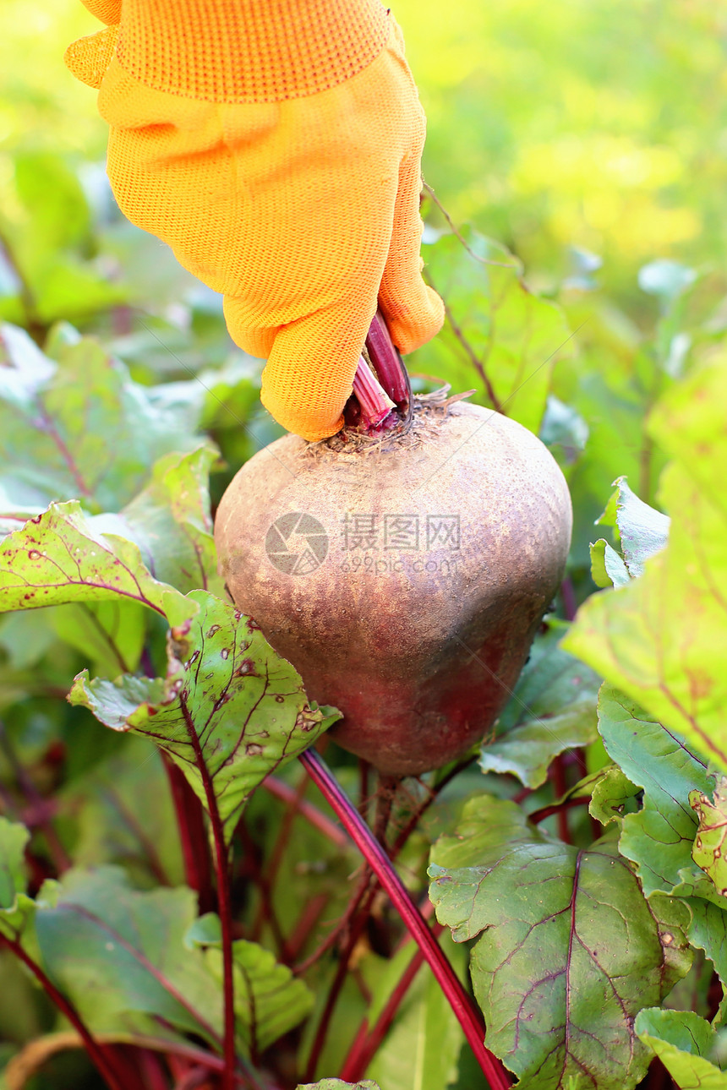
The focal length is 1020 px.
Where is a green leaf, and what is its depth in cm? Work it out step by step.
Position in the image: (215, 706)
Endpoints: (84, 672), (313, 741)
Size in the image = sqrt((313 - 84)**2 + (741 - 672)**2) = 239 px
Physical size ~ 7.2 cm
Distance from the camera = focal length * physical size / size in the image = 1020 * 7.2 / 239 = 30.7 cm
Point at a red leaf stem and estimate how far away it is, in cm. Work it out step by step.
Position in the image: (191, 835)
Endpoints: (162, 750), (208, 912)
Size in the image = sqrt((208 - 162)**2 + (912 - 750)**2) = 168 px
Physical size ~ 7.0 cm
Distance from the camera = focal length * physical size / size in the image = 1020 * 7.0 / 168 = 42.5 cm
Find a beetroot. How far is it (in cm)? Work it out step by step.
Position in the image: (401, 572)
Endpoints: (388, 771), (414, 399)
Size in the image = sqrt((414 - 388)**2 + (771 - 399)**2) = 373 px
Physical size ~ 11.5 cm
Distance from the camera = focal length * physical size / size in the image = 1020 * 11.5 / 373 = 31.4 cm
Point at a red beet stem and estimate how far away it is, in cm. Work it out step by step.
Position in the image: (387, 362)
Endpoints: (374, 315), (404, 411)
Size in the image = sqrt((404 - 374)**2 + (411 - 315)**2) = 101 px
Physical size ~ 3.1 cm
Distance from the camera = focal length * physical size / size in the image = 1020 * 3.1 / 101 = 31.3 cm
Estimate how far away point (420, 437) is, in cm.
32.0
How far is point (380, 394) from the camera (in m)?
0.314
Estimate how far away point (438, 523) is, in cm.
30.1
